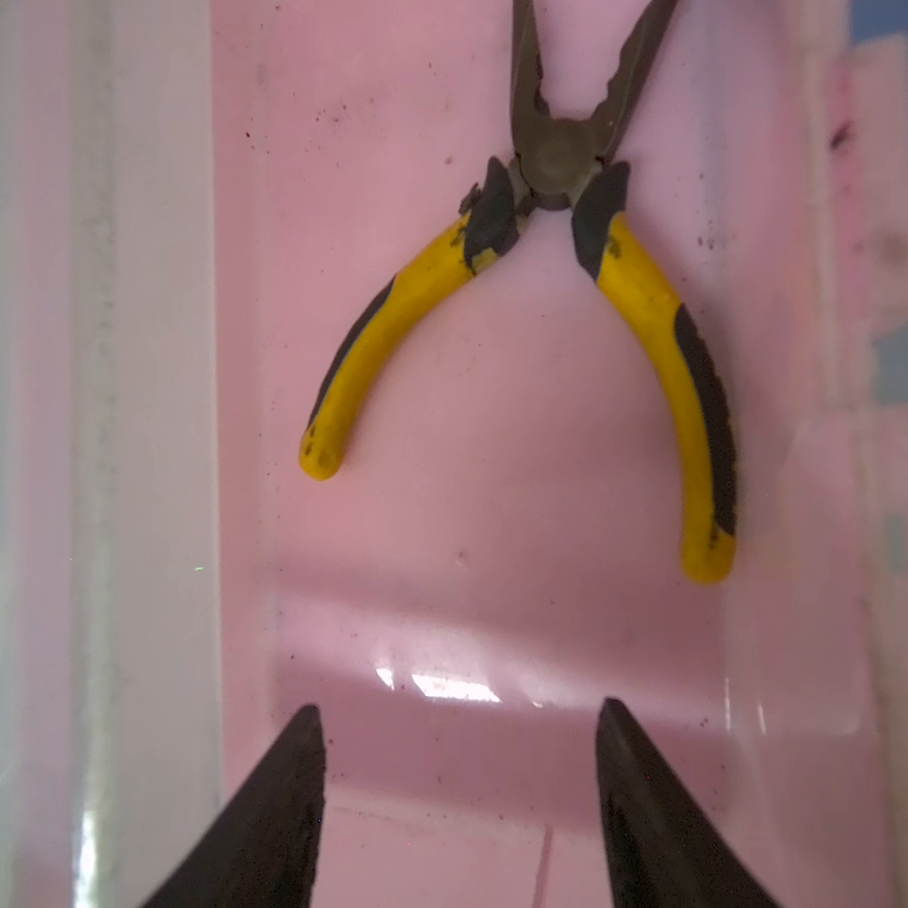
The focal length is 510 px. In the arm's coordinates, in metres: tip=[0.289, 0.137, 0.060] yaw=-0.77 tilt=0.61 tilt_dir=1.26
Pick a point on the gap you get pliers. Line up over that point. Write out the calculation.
Gap you get pliers: at (564, 172)
Going straight down, the gripper lands at: (496, 653)
Offset right in the image ≈ 0.021 m
Offset up in the image ≈ 0.119 m
Image right, in the arm's axes = (cos(yaw), sin(yaw)) = (cos(-0.77), sin(-0.77)) = (0.718, -0.696)
Image up, in the arm's axes = (-sin(yaw), cos(yaw)) = (0.696, 0.718)
Move = offset right × image right + offset up × image up = 0.021 × (0.718, -0.696) + 0.119 × (0.696, 0.718) = (0.098, 0.071) m
Target = tip + move = (0.289, 0.137) + (0.098, 0.071) = (0.387, 0.208) m
Distance to move = √(0.098² + 0.071²) = 0.121 m
Already lined up (within 0.02 m)? 0.121 ≥ 0.02, so no
